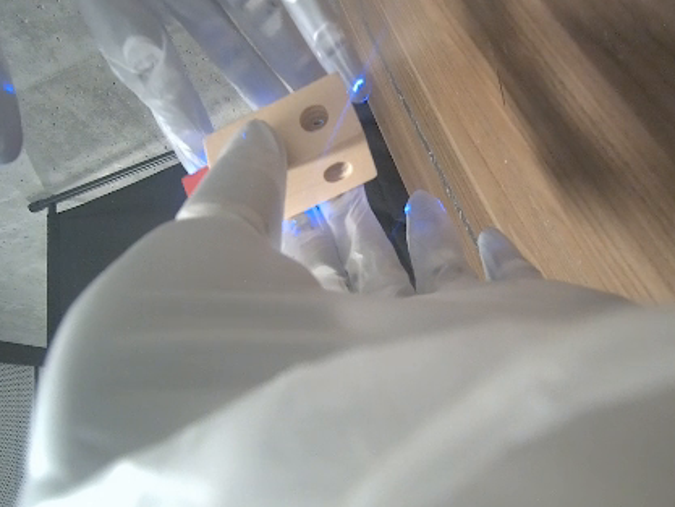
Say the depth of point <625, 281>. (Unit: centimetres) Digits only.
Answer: 16.6
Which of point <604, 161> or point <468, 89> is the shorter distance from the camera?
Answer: point <604, 161>
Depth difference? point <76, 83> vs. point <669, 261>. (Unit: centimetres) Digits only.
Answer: 66.1
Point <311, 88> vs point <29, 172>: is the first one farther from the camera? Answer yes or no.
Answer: No.
